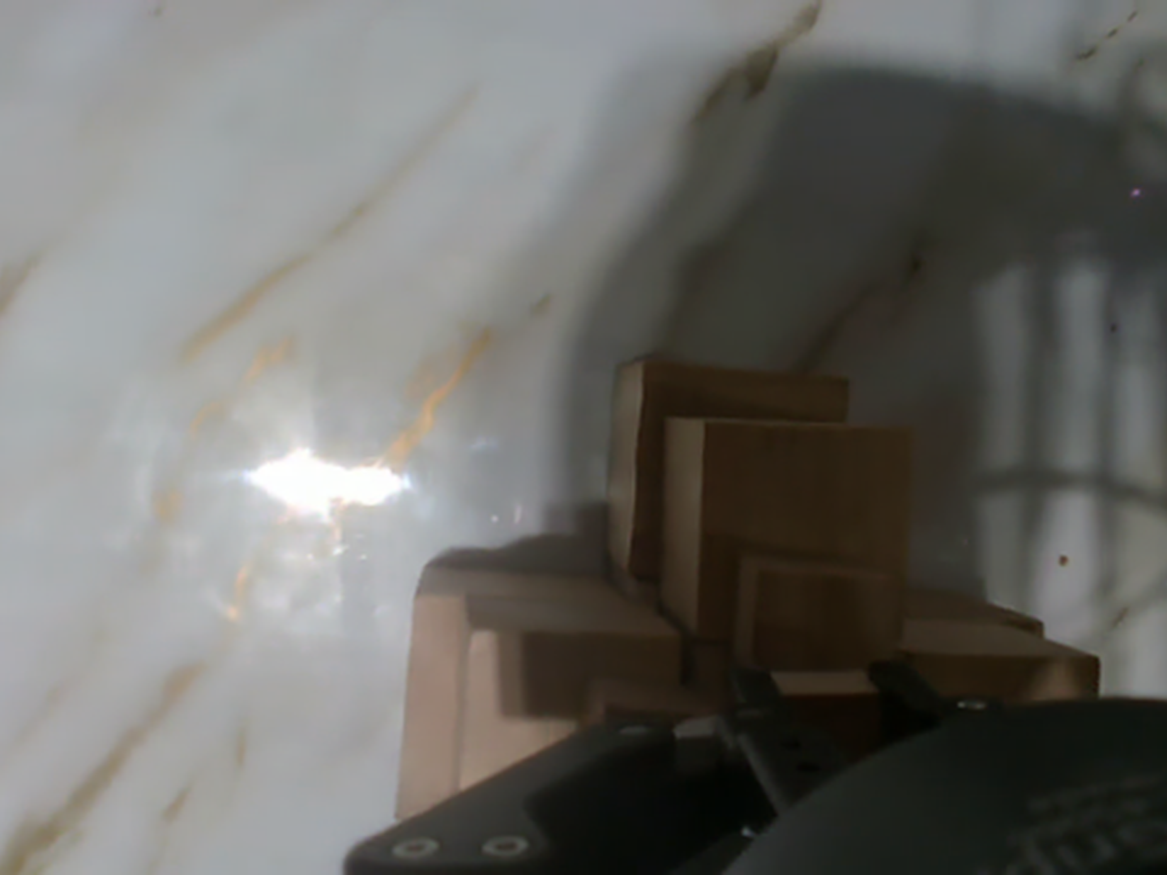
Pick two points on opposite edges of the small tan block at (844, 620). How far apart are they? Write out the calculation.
Actual size ≈ 3.6 cm
Edges: (739, 611), (901, 625)
Size in pixels = √((901 − 739)² + (625 − 611)²) = 163 px
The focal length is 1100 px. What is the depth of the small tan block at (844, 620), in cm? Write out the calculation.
Depth = focal length × actual size ÷ size in pixels = 1100 × 3.6 ÷ 163 = 24.3 cm
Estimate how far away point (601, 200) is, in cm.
35.0
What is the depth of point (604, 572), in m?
0.35
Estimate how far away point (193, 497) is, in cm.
33.4
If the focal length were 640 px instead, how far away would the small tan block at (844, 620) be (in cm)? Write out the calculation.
Depth = focal length × actual size ÷ size in pixels = 640 × 3.6 ÷ 163 = 14.1 cm
